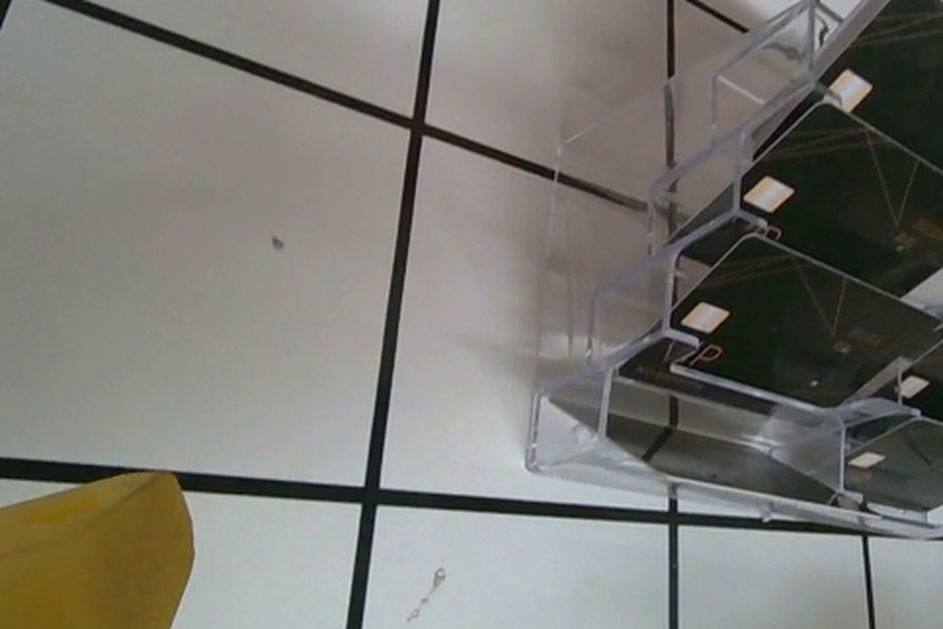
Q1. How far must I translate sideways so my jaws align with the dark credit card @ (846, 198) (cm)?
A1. Just about 7.1 cm to the right.

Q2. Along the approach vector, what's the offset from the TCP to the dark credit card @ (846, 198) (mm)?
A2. 112 mm.

